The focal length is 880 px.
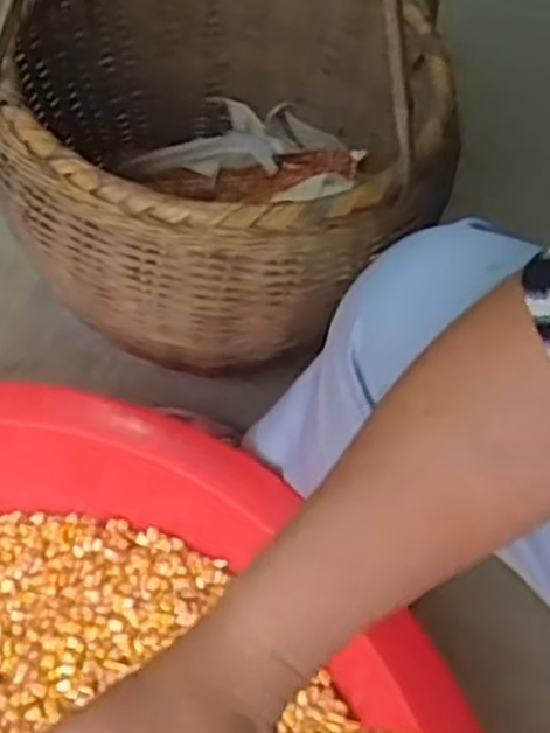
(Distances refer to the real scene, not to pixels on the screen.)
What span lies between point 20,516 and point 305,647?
1.584ft

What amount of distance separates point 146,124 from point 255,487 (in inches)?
20.88

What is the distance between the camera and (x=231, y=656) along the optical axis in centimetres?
30.3

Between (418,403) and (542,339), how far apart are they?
0.050 metres

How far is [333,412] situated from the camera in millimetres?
479

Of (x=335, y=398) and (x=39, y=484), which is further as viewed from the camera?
(x=39, y=484)

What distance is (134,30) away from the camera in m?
0.931

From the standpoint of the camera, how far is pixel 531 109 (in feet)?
4.513

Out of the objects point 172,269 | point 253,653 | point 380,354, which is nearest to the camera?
point 253,653

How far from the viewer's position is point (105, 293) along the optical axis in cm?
70.1

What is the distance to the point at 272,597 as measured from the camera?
31.4 centimetres

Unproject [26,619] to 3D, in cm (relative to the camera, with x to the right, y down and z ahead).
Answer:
(-19.8, 19.9, 69.4)

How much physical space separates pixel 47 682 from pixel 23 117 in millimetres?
431

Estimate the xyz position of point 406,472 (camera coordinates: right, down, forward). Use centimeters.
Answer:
(4.6, 3.7, 32.8)

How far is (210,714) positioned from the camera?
28.9cm

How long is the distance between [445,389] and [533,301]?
0.150 feet

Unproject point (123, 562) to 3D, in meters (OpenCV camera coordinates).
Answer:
(-0.123, 0.155, 0.708)

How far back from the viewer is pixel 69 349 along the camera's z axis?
35.91 inches

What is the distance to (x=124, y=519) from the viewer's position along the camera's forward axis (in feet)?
2.375

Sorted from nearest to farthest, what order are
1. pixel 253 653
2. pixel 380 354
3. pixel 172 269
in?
pixel 253 653 → pixel 380 354 → pixel 172 269

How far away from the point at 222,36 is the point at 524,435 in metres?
0.757

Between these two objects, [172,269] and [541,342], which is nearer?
[541,342]

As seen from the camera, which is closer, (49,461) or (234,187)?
(49,461)
